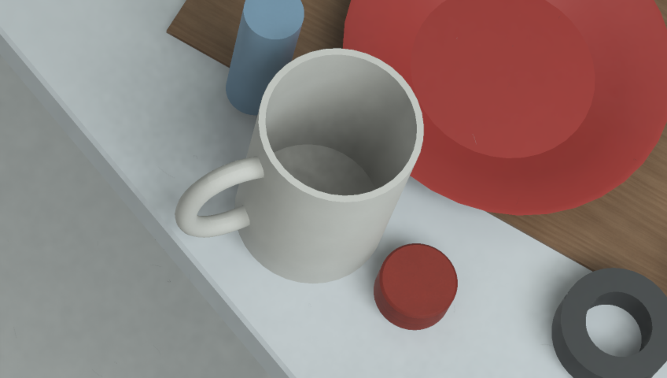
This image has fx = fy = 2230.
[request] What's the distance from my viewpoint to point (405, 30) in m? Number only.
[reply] 1.097
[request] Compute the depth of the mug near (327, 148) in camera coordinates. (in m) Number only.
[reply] 1.074
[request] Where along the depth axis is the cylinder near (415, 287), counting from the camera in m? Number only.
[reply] 1.037
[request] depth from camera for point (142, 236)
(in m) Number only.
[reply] 1.963
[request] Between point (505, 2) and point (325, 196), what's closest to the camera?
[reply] point (325, 196)
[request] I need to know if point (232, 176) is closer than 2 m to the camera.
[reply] Yes.
